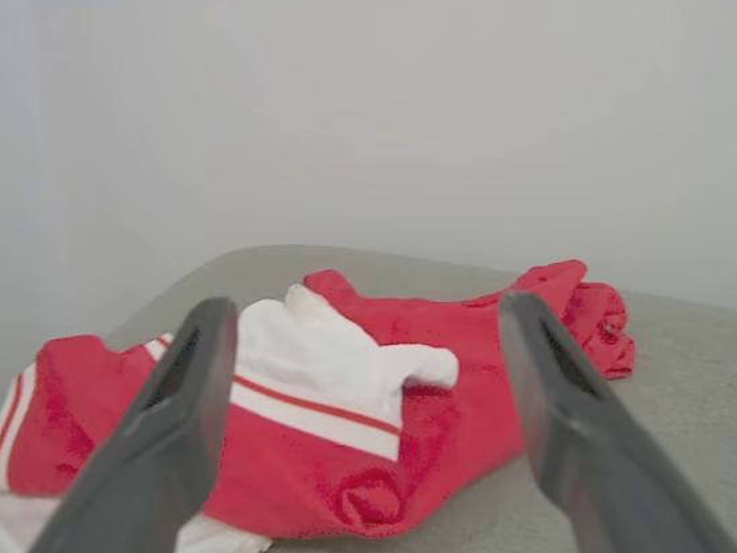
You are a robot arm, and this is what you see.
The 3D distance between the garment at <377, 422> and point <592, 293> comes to 19.9 centimeters.
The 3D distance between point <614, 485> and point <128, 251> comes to 87.3 centimeters.
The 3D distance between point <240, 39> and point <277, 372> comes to 49.3 centimeters.
